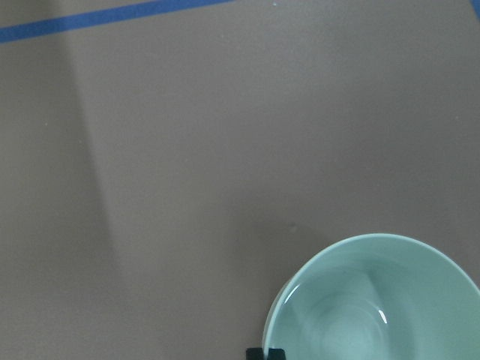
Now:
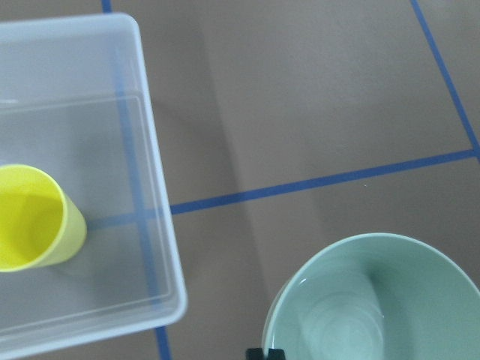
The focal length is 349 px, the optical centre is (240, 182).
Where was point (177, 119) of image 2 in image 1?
out of view
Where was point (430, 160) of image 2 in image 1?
out of view
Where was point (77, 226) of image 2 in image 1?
out of view
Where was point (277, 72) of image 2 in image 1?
out of view
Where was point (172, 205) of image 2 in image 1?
out of view
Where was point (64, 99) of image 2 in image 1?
out of view
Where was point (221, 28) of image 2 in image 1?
out of view
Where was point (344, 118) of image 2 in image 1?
out of view
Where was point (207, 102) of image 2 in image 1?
out of view
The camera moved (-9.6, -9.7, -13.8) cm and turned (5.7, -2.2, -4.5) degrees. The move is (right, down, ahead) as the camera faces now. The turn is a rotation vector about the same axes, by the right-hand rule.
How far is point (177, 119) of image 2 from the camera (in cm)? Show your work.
In image 1: out of view, so can't triangulate
Depth by eye ≈ 37.5 cm
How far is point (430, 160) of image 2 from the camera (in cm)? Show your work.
In image 1: out of view, so can't triangulate
Depth by eye ≈ 40.3 cm
